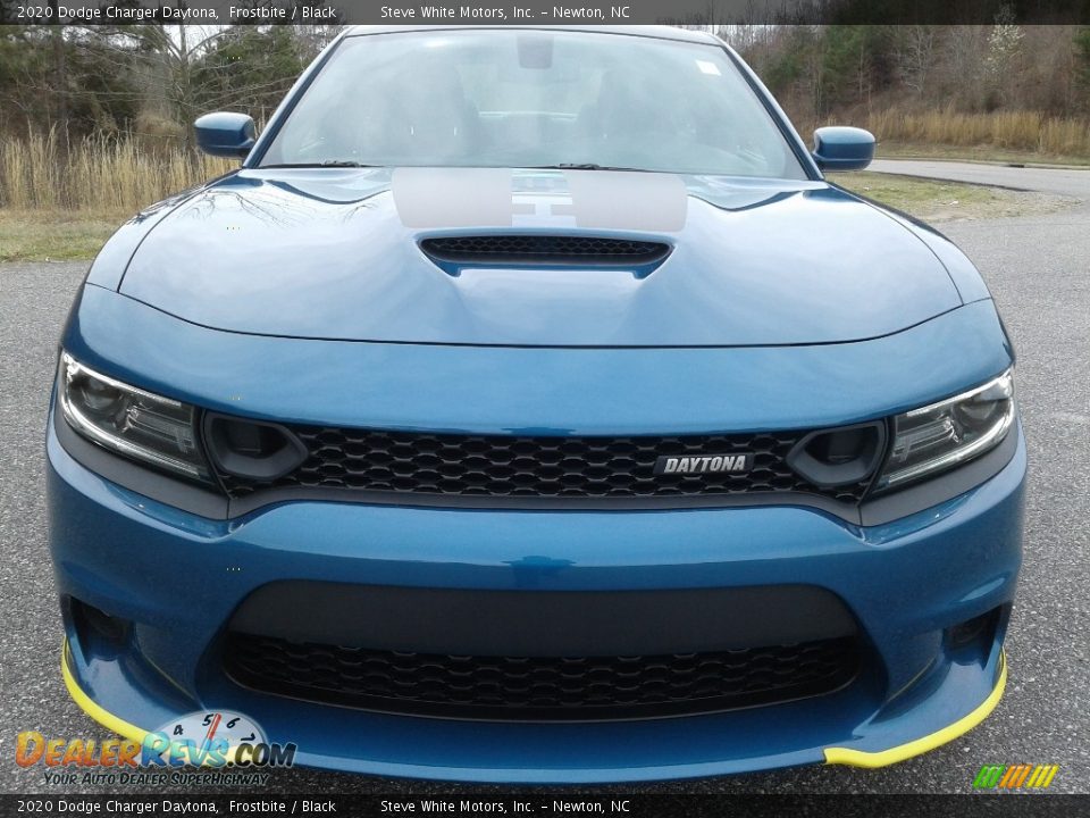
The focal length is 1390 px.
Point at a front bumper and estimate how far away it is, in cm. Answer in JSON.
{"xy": [531, 560], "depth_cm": 245.7}
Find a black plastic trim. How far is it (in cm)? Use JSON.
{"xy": [258, 501], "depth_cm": 254.9}
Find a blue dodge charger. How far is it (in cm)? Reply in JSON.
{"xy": [538, 430], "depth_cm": 249.1}
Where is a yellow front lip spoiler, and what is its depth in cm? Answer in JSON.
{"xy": [830, 754], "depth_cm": 258.1}
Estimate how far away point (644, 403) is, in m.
2.519
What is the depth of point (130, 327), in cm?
270.7
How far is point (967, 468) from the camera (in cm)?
273.0
